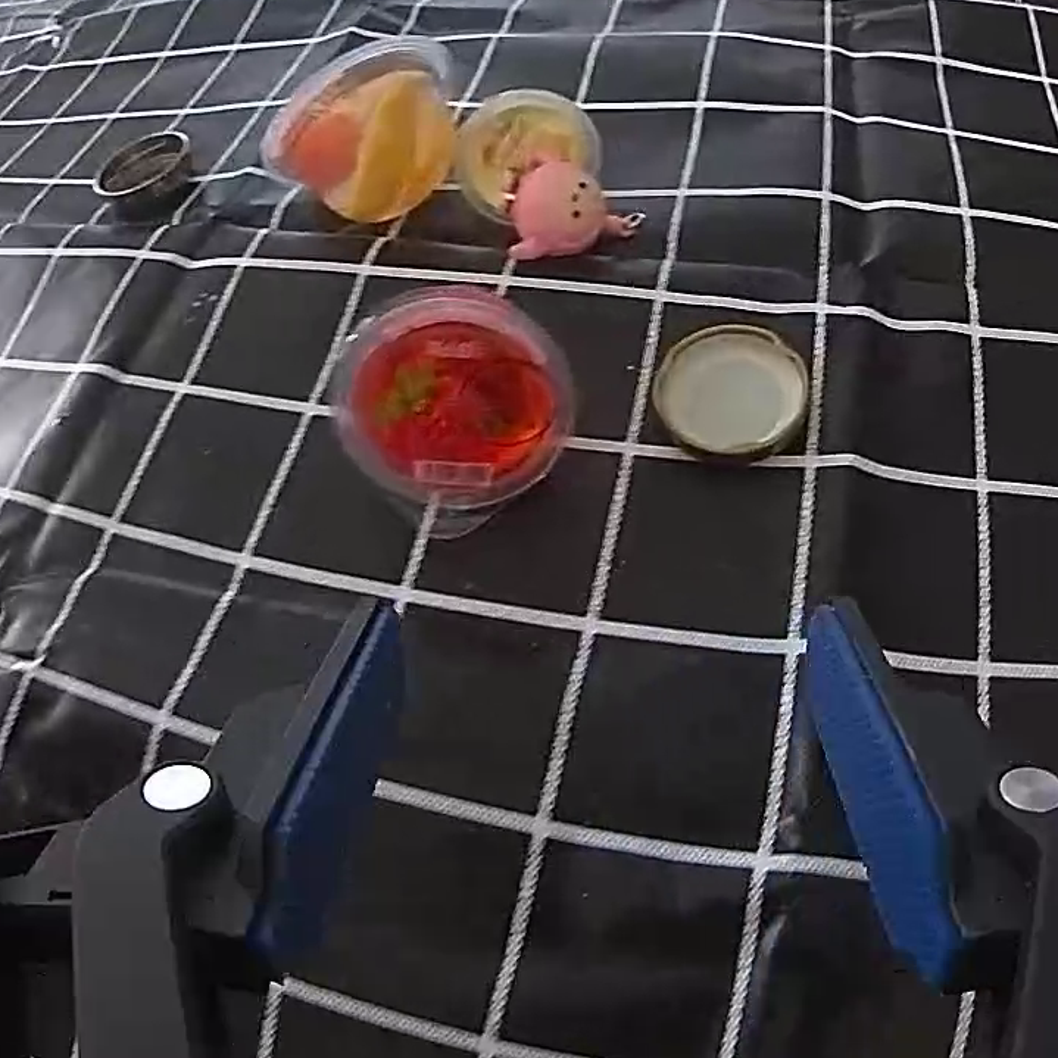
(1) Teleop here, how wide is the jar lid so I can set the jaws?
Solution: Approx. 42 mm
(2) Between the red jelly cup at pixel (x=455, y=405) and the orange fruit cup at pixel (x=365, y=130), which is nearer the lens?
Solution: The red jelly cup
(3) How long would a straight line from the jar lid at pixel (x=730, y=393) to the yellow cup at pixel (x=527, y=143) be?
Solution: Approx. 108 mm
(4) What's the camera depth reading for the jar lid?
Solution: Approx. 240 mm
